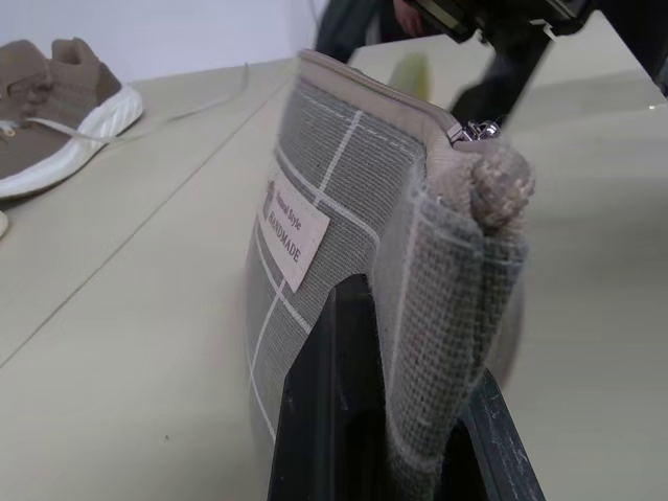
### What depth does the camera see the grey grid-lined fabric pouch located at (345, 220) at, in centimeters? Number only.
10.5

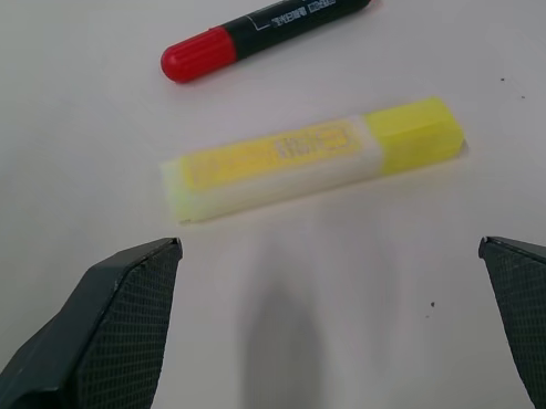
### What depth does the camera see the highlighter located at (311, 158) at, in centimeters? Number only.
15.3

